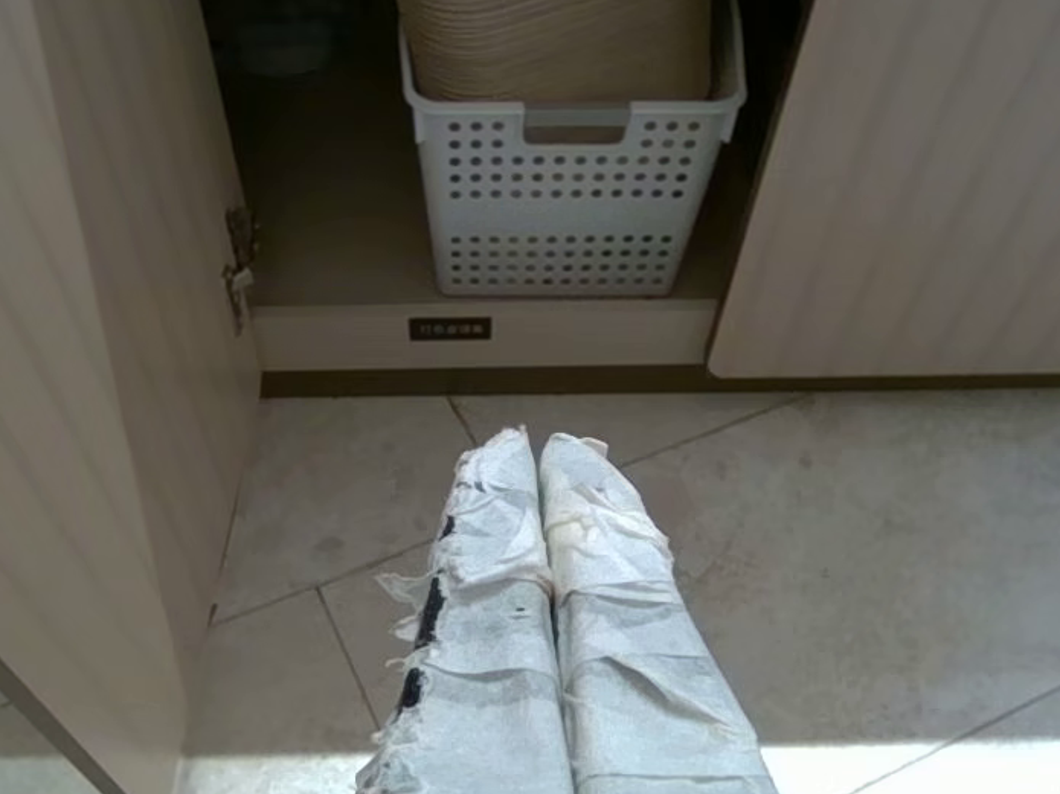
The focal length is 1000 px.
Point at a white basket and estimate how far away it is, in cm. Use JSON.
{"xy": [563, 218], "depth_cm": 83.1}
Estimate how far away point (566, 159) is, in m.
0.776
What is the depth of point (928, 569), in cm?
83.7
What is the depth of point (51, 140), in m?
0.460
